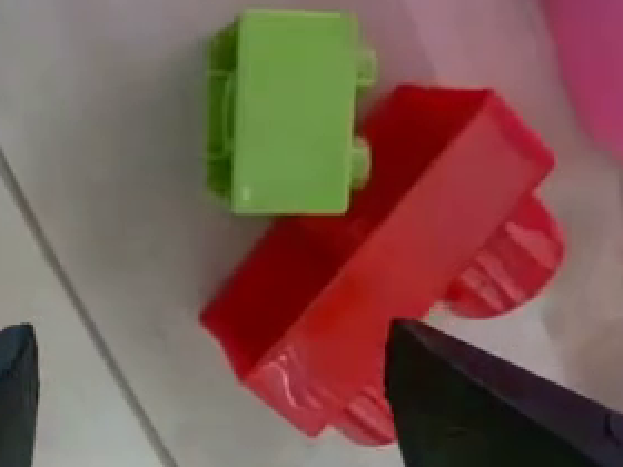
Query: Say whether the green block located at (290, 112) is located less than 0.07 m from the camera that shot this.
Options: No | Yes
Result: No
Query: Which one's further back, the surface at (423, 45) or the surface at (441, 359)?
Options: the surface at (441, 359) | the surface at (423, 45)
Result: the surface at (423, 45)
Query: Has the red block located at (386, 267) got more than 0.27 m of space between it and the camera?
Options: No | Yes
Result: No
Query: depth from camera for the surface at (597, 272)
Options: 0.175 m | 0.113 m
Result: 0.175 m
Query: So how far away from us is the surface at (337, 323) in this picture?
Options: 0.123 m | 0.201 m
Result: 0.123 m
